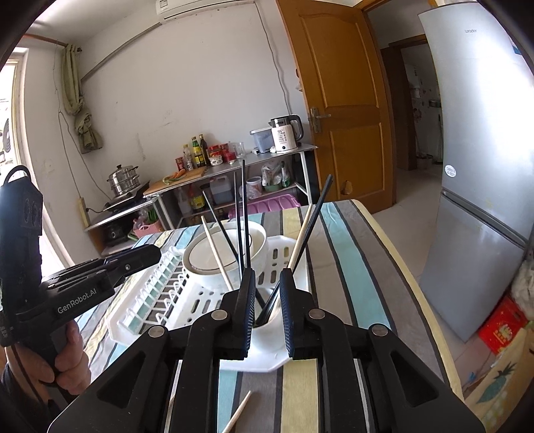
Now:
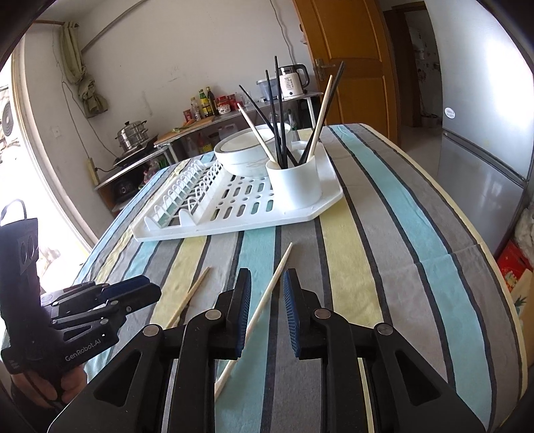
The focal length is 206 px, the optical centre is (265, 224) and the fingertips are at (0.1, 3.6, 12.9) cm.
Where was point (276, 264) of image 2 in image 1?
[233, 409]
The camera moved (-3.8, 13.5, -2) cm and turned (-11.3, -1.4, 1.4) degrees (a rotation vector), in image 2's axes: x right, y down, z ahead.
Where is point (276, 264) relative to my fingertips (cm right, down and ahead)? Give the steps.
In image 1: (233, 409)
Lens distortion: too large to triangulate
Depth by eye ≈ 22.0 cm
Right of the camera = (x − centre x) × depth ÷ focal length = (276 − 265) × 22.0 ÷ 206 = 1.2 cm
Down from the camera = (y − centre y) × depth ÷ focal length = (264 − 224) × 22.0 ÷ 206 = 4.3 cm
From the fingertips = (right, down, depth) − fingertips = (1.2, 4.3, 22.0) − (0.1, 3.6, 12.9) = (1.1, 0.7, 9.1) cm
Between the fingers? no
